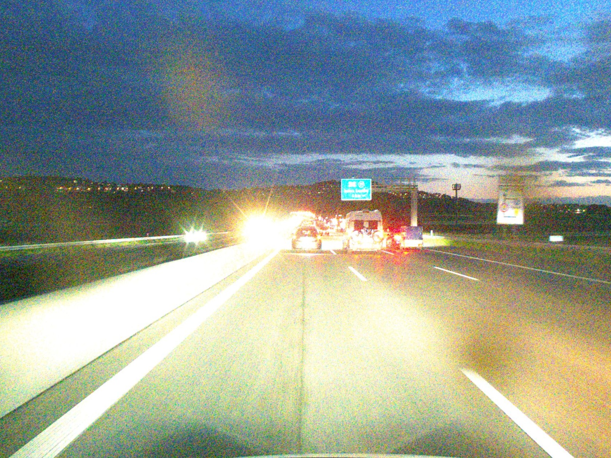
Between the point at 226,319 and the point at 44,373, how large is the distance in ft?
15.3

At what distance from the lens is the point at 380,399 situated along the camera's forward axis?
565 cm

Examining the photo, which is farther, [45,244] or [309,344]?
[45,244]

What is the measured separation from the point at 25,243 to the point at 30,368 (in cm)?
4941

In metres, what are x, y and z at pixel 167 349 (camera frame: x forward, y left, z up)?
(7.83, 1.74, -1.45)

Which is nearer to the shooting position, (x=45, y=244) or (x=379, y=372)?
(x=379, y=372)

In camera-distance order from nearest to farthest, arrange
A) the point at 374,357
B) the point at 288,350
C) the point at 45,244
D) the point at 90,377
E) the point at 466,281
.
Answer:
the point at 90,377, the point at 374,357, the point at 288,350, the point at 466,281, the point at 45,244

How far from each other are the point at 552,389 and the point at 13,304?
570cm

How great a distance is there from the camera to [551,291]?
15335 mm

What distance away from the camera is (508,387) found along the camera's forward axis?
5986 mm

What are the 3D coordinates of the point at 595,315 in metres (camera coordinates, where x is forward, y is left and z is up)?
(11.14, -5.29, -1.51)

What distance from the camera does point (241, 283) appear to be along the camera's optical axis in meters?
17.1

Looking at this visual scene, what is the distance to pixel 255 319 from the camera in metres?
10.3

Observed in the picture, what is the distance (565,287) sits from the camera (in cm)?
1649

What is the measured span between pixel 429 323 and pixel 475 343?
1799mm

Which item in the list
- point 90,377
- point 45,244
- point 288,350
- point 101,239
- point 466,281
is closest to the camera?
point 90,377

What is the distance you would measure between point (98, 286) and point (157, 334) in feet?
4.64

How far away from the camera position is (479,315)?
11194 mm

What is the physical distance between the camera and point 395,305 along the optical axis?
1242 centimetres

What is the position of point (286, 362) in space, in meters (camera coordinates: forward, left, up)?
(7.08, 0.22, -1.46)

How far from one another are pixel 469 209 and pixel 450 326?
1460 inches

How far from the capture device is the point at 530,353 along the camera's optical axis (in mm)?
7715
